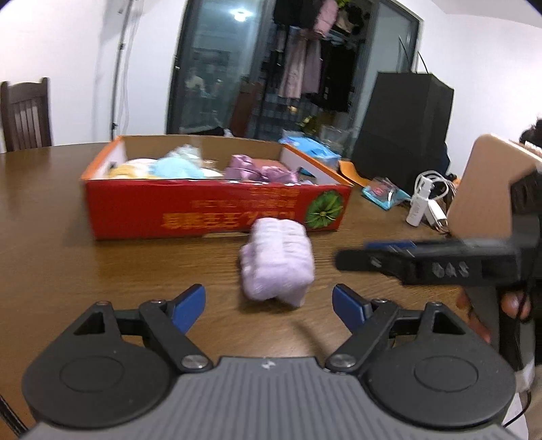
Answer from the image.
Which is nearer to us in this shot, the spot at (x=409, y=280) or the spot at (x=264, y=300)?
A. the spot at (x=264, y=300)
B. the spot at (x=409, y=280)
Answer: B. the spot at (x=409, y=280)
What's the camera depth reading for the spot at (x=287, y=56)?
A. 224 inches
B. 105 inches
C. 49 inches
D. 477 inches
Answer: B. 105 inches
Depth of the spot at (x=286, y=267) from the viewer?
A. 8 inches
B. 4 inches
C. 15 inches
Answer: A. 8 inches
